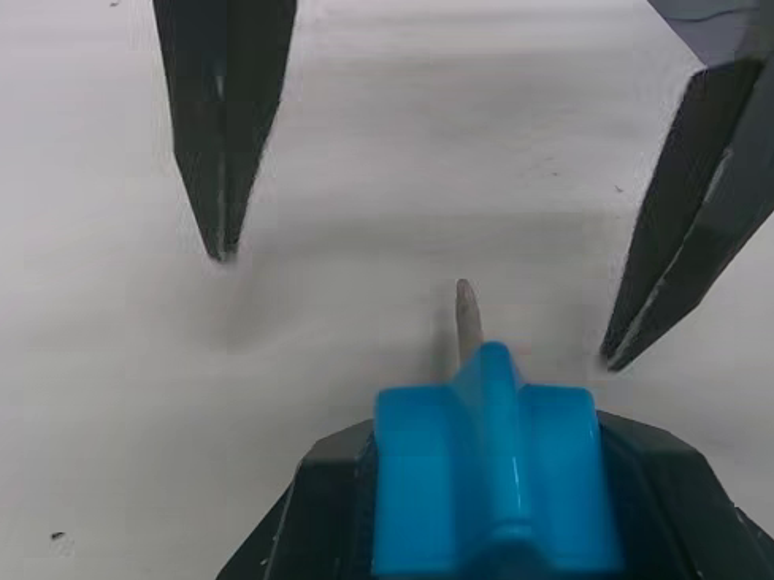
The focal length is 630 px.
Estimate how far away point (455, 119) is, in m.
0.184
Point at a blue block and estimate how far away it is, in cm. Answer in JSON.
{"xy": [490, 479], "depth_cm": 7.2}
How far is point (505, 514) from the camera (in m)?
0.068
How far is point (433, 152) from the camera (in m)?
0.171
